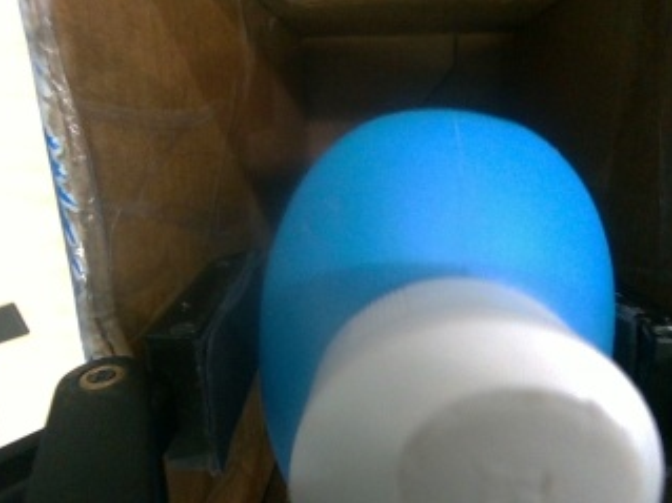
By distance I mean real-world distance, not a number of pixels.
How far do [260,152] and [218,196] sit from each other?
0.035 m

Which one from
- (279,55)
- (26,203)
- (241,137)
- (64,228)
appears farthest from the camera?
(26,203)

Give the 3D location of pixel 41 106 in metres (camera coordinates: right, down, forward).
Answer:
(-0.038, -0.019, 0.060)

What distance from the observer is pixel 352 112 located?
21.4 centimetres

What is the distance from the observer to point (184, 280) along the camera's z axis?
80 mm

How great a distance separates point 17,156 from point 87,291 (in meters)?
0.238

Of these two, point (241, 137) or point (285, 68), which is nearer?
point (241, 137)

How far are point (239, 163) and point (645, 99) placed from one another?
0.095m

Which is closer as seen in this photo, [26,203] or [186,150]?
[186,150]

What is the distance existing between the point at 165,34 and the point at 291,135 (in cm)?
9.7

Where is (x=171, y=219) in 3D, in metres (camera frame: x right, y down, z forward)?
(-0.031, -0.006, 0.087)

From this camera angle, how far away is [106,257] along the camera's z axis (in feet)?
0.224

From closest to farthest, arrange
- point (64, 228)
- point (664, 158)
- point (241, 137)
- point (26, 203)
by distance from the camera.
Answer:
point (64, 228)
point (664, 158)
point (241, 137)
point (26, 203)

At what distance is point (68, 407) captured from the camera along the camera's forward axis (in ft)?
0.195

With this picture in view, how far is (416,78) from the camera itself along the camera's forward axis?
207 millimetres

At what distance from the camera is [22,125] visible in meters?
0.248

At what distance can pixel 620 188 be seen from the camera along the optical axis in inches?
4.01

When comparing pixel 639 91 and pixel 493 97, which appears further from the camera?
pixel 493 97

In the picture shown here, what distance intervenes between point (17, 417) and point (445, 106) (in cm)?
32.3

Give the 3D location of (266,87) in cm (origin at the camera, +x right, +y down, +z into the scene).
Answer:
(-2.2, -5.1, 14.3)

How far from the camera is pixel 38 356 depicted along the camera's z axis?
28.7cm

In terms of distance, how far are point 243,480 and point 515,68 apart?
0.185m

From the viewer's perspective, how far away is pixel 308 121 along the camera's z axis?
0.686 feet
